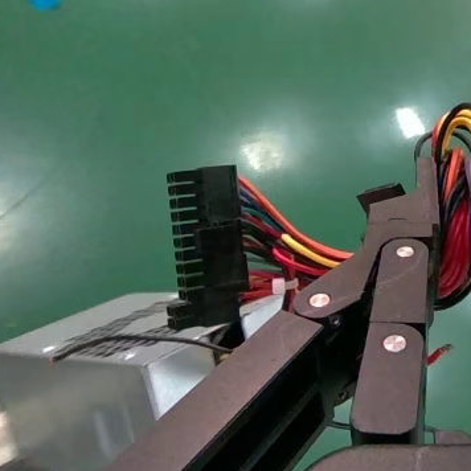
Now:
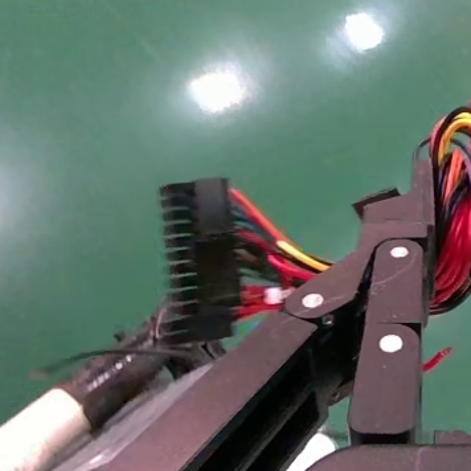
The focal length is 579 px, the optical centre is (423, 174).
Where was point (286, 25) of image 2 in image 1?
[337, 109]
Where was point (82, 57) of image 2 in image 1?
[157, 109]
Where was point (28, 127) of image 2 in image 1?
[98, 161]
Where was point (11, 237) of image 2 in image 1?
[60, 253]
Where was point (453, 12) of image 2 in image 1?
out of view
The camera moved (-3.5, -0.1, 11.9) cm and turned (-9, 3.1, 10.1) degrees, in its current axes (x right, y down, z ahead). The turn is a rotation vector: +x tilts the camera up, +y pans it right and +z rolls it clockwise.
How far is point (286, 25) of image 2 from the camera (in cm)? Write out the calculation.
Same point in image 1: (337, 109)
Lens distortion: small
With the camera's turn undone = (337, 109) rotated by (9, -3.1, -10.1) degrees = (283, 34)
Parallax in y = 34 - 25 = 9 px, too small to triangulate
Depth by eye ~ 186.4 cm
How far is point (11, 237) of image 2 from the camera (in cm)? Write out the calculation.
Same point in image 1: (60, 253)
Lens distortion: too large to triangulate
Depth by eye ~ 107.0 cm
